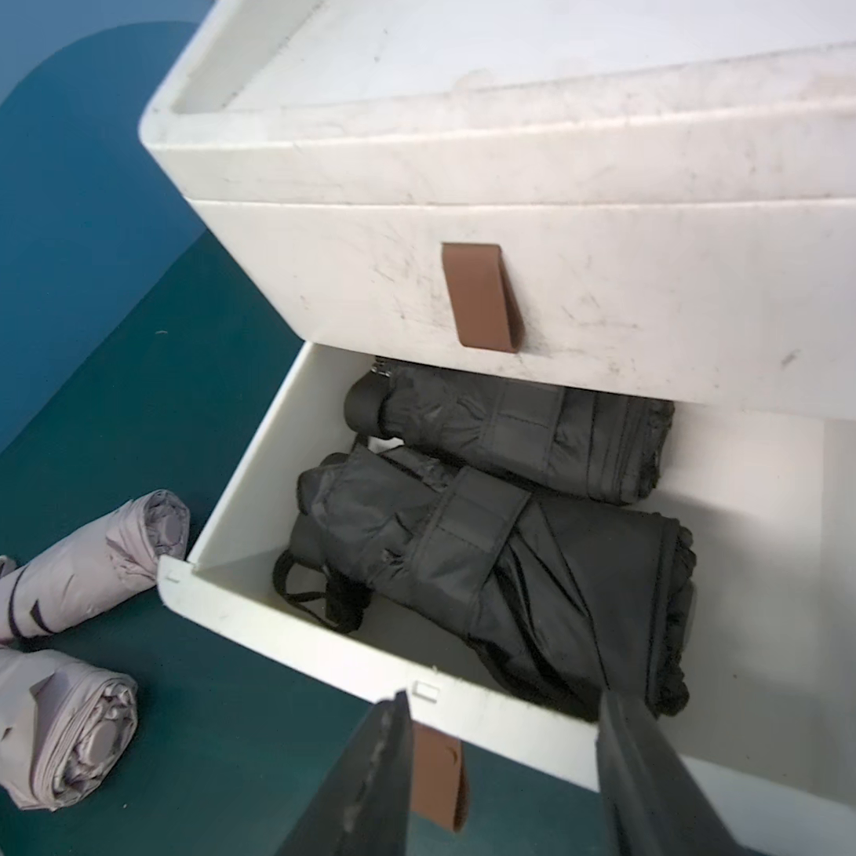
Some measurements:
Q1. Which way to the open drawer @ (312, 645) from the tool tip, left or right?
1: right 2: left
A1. 2

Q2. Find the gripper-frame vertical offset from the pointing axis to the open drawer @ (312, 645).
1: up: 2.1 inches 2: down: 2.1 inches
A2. 2

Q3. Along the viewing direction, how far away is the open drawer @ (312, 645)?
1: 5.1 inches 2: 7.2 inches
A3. 2

